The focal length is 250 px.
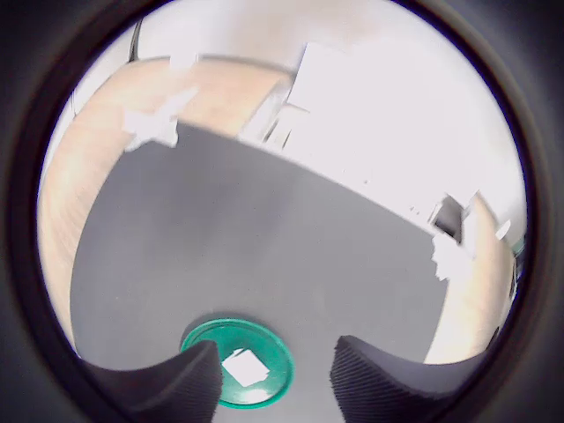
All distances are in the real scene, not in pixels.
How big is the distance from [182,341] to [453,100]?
1.235 feet

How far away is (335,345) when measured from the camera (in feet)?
0.561

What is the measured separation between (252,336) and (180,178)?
0.472ft

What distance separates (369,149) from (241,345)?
0.269 meters

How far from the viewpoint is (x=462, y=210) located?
286 millimetres

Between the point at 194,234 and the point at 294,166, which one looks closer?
the point at 194,234

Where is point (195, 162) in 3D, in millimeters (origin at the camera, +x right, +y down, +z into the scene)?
(-81, -51, 208)

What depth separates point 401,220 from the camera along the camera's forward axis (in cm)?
22.7

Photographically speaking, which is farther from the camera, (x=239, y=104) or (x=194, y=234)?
(x=239, y=104)

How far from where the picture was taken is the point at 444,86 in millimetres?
170

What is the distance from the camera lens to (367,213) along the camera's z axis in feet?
0.724

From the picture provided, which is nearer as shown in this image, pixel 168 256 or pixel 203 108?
pixel 168 256

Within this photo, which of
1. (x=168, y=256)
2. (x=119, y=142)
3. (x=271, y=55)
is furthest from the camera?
(x=271, y=55)

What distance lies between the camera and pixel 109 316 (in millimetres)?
135

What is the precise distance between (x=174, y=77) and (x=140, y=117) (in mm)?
91

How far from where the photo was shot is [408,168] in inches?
11.55

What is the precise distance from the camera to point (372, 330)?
18.0 cm

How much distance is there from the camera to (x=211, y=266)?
178mm

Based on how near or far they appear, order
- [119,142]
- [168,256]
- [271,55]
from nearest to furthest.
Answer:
[168,256]
[119,142]
[271,55]

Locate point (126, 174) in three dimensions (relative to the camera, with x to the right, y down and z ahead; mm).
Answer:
(-157, -43, 190)

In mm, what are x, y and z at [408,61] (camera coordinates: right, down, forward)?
(141, -180, 172)

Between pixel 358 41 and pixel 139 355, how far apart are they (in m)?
0.381

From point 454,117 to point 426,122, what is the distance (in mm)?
53
